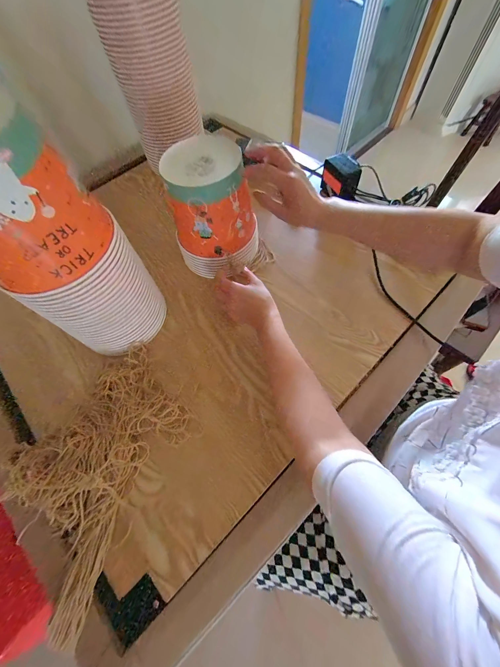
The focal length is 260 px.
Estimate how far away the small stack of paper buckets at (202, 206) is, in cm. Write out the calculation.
Edges: (178, 141), (213, 277)
Actual size ~ 25.0 cm
Size in pixels = sqrt((213 - 178)**2 + (277 - 141)**2) = 140 px
Depth = focal length * actual size / size in pixels = 260 * 25.0 / 140 = 46.4 cm
